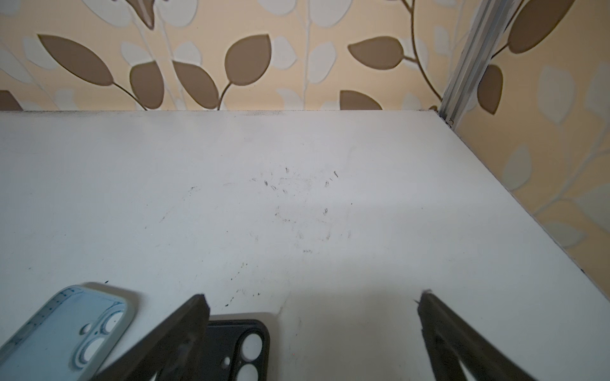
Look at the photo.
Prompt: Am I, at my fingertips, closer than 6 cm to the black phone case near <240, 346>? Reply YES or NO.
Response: NO

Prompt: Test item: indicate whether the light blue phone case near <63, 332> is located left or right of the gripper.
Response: left

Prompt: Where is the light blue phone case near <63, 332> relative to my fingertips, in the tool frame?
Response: 19.7 cm left, 8.6 cm down, 4.3 cm forward

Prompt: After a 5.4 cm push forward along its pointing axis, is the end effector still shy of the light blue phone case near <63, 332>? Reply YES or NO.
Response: NO

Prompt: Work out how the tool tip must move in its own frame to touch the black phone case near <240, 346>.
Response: 5.3 cm left, 8.6 cm down, 3.1 cm forward

